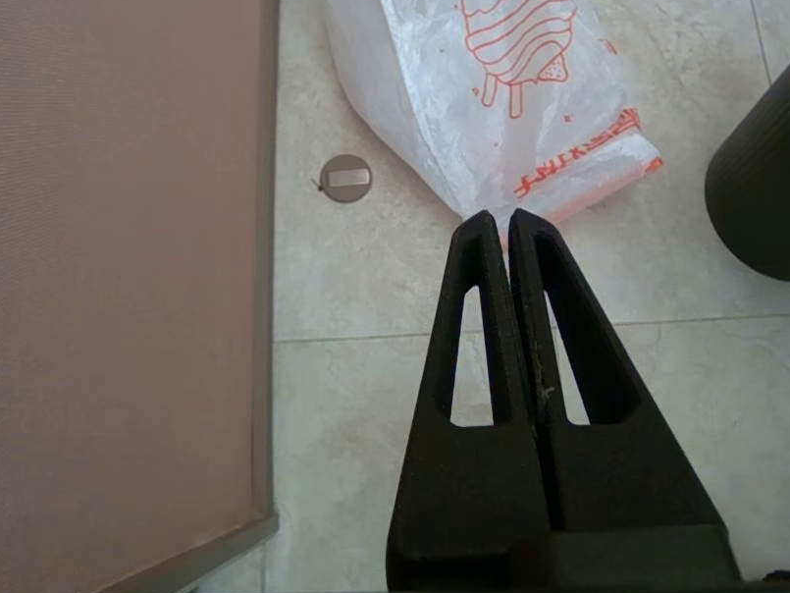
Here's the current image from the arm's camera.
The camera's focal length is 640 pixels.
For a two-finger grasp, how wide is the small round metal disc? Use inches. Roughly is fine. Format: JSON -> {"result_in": 2}
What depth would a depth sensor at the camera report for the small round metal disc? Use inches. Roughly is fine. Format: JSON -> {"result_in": 29}
